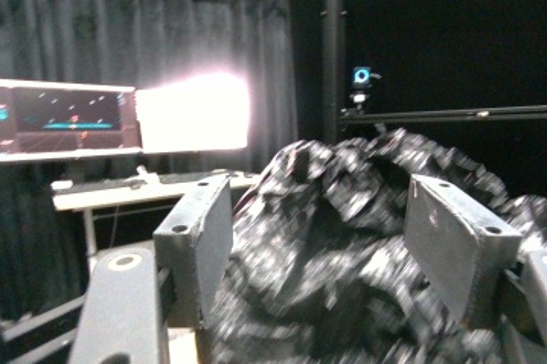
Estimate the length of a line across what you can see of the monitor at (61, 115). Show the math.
Physical size ≈ 35.3 cm
Opposite edges: (60, 82), (63, 158)
Size in pixels = √((63 − 60)² + (158 − 82)²) = 76 px
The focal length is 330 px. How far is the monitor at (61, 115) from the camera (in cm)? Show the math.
Depth = focal length × physical size ÷ size in pixels = 330 × 35.3 ÷ 76 = 153.3 cm
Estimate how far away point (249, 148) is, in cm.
229.9
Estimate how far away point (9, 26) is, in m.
1.513
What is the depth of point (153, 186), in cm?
160.9
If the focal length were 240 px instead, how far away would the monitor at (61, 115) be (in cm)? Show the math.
Depth = focal length × physical size ÷ size in pixels = 240 × 35.3 ÷ 76 = 111.5 cm
